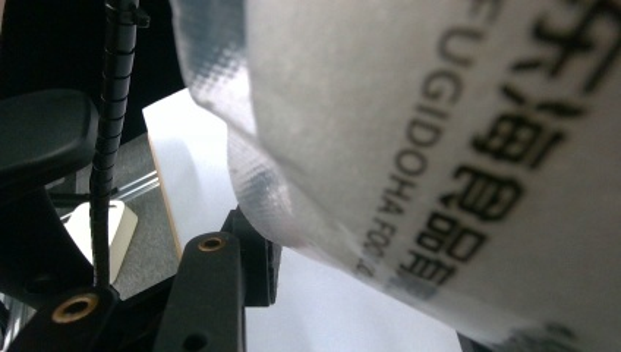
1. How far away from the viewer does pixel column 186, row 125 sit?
It's about 31.9 centimetres away.
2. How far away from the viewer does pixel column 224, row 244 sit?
It's about 8.2 centimetres away.
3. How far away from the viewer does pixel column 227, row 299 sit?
It's about 6.4 centimetres away.
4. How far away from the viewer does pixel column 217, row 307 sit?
It's about 6.2 centimetres away.
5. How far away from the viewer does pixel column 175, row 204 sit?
It's about 26.6 centimetres away.
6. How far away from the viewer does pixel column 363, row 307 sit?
It's about 19.1 centimetres away.
